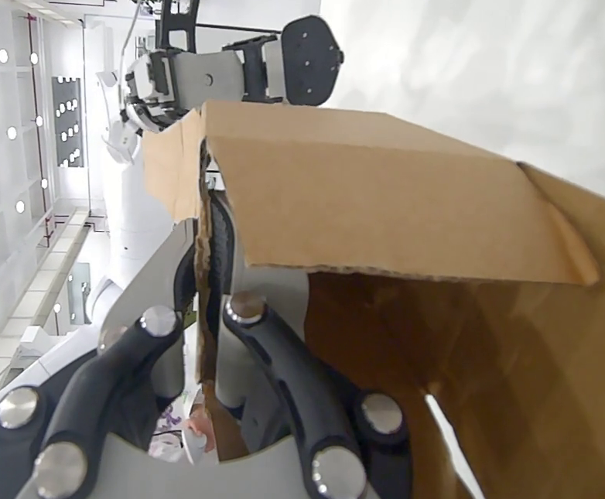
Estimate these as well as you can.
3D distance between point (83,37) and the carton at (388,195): 786.0 centimetres
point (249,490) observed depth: 6.0 centimetres
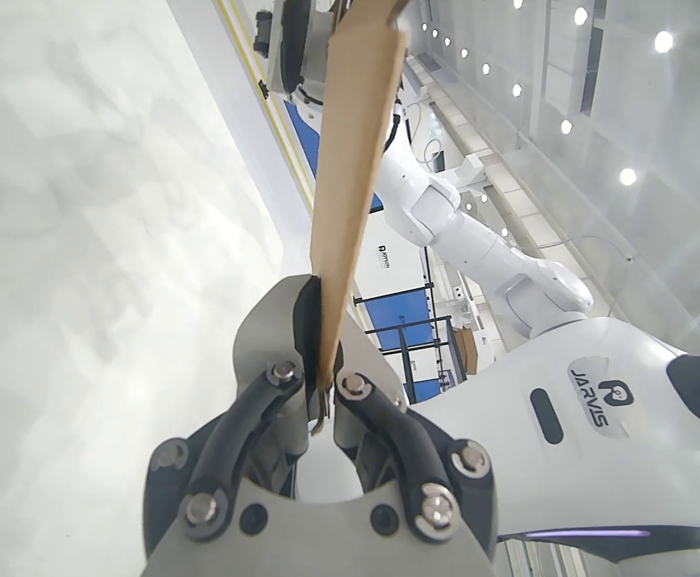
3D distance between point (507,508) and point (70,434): 47.9 centimetres
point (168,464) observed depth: 6.4 centimetres
